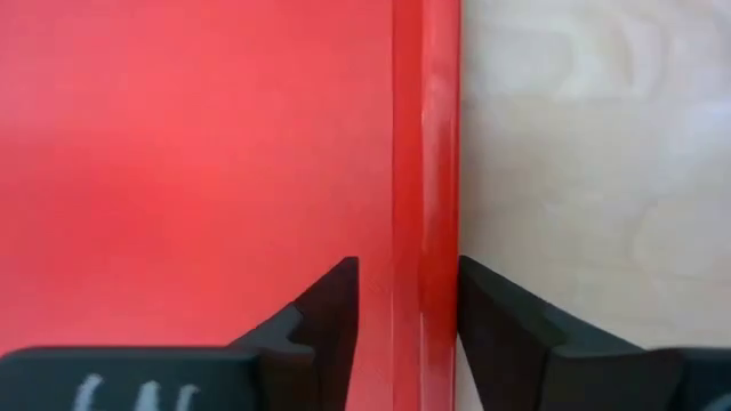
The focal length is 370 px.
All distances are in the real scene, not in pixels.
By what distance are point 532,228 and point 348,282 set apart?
0.06 metres

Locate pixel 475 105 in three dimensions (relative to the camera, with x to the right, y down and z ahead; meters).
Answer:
(0.032, -0.030, 0.109)

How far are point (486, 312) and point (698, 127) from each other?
71 millimetres

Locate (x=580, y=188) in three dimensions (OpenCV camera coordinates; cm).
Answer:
(5.9, -0.5, 10.1)

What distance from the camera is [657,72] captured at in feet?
0.30

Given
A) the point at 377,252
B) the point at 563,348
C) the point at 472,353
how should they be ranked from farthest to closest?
1. the point at 377,252
2. the point at 472,353
3. the point at 563,348

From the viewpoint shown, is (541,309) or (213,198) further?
(213,198)

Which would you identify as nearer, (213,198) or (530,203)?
(530,203)

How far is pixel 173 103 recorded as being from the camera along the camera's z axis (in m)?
0.15

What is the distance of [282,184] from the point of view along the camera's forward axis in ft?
0.46

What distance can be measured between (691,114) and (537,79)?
0.122ft

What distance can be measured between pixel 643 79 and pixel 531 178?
0.119 ft

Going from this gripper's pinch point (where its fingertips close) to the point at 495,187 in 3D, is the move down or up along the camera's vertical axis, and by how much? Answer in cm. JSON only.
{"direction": "up", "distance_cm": 2.4}

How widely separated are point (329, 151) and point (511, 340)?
0.09 m

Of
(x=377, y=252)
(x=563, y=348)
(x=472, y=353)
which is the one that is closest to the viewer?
(x=563, y=348)

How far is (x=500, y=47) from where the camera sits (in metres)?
0.10

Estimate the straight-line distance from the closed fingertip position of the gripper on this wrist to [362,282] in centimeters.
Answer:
2.2

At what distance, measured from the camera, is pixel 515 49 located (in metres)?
0.10

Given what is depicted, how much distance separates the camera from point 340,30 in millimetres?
130

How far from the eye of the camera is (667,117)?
92 millimetres

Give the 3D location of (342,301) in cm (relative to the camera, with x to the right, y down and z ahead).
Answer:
(-0.5, 2.0, 7.6)

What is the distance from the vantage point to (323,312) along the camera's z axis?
70 millimetres

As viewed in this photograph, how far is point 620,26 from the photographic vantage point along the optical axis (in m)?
0.09

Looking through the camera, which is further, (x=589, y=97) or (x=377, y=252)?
(x=377, y=252)

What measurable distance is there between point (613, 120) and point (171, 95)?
6.04 inches

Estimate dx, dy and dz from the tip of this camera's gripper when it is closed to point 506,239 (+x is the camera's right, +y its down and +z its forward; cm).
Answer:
(3.1, -0.9, 0.0)

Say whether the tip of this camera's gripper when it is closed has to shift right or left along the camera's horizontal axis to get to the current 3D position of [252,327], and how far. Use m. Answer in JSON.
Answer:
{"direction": "left", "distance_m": 0.056}
